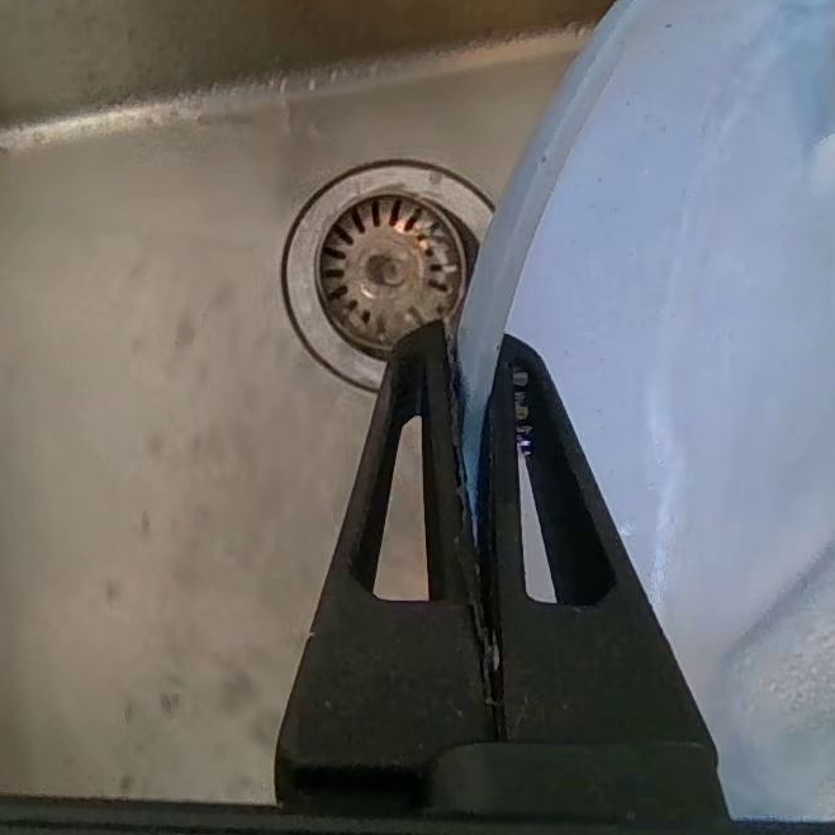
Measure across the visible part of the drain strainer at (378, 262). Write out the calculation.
Actual size ≈ 11.5 cm
Opposite edges: (343, 375), (409, 163)
Apparent size = sqrt((409 - 343)^2 + (375 - 163)^2) = 222 px
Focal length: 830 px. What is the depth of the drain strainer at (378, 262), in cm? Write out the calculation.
Depth = focal length * actual size / apparent size = 830 * 11.5 / 222 = 43.0 cm
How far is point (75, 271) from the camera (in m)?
0.39
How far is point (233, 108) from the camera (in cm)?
41.1
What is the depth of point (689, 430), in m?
0.17
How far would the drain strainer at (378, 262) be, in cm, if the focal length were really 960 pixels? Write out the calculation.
Depth = focal length * actual size / apparent size = 960 * 11.5 / 222 = 49.7 cm
